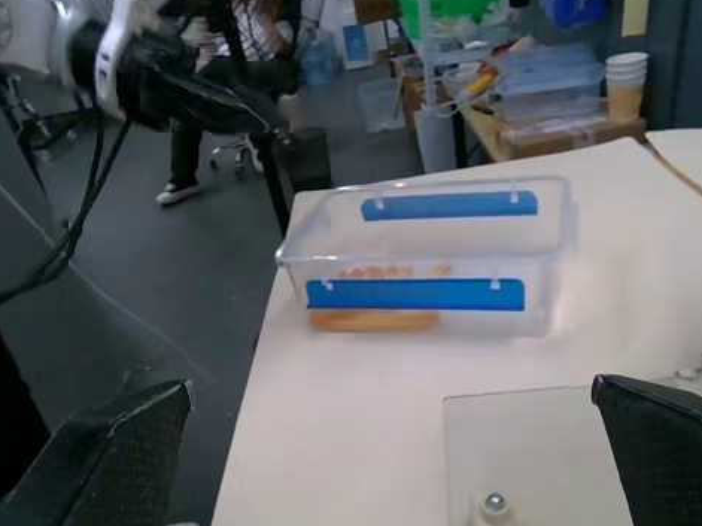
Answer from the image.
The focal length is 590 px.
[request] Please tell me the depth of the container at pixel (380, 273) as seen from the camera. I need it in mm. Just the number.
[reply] 393
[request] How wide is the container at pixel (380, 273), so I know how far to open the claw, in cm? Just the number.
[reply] 19.7
